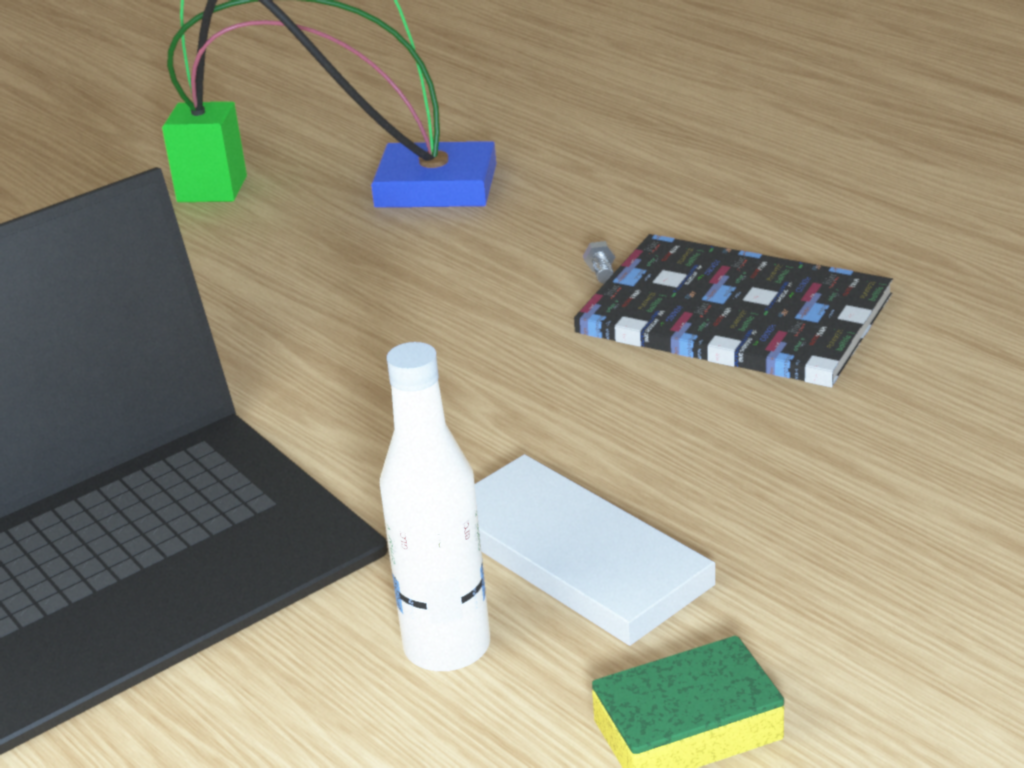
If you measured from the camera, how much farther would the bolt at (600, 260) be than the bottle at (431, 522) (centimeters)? 48 cm
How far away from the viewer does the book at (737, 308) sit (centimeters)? 150 cm
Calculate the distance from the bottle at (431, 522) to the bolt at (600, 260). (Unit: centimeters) 53 cm
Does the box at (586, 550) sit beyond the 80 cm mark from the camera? yes
